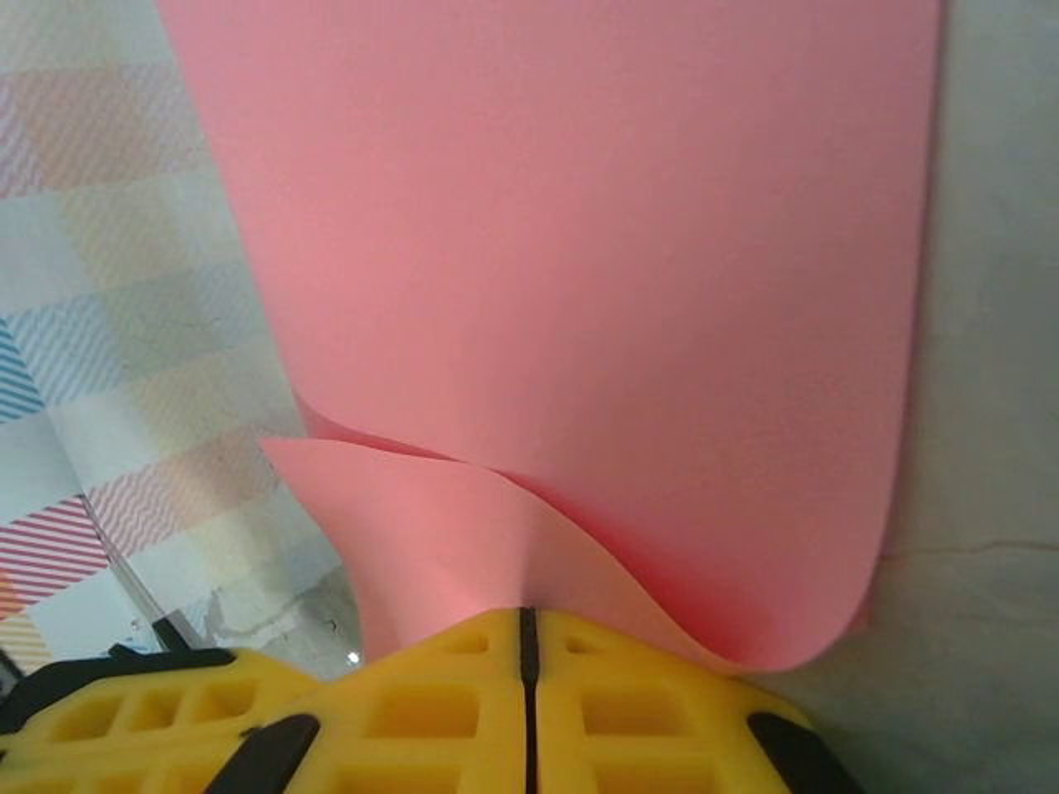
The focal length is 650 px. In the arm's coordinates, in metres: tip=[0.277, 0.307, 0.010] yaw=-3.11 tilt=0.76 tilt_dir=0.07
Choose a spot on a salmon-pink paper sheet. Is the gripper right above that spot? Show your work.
Salmon-pink paper sheet: at (586, 248)
Where the gripper would land: (542, 635)
Offset right in the image ~ 0.008 m
Offset up in the image ~ 0.058 m
Image right, in the arm's axes = (cos(yaw), sin(yaw)) = (cos(-3.11), sin(-3.11)) = (-1.000, -0.032)
Image up, in the arm's axes = (-sin(yaw), cos(yaw)) = (0.032, -1.000)
Move = offset right * image right + offset up * image up = 0.008 * (-1.000, -0.032) + 0.058 * (0.032, -1.000) = (-0.006, -0.058) m
New position = tip + move = (0.277, 0.307) + (-0.006, -0.058) = (0.271, 0.249) m
Distance to move = sqrt((-0.006)**2 + (-0.058)**2) = 0.058 m
Lined up (within 0.02 m)? 0.058 >= 0.02, so no
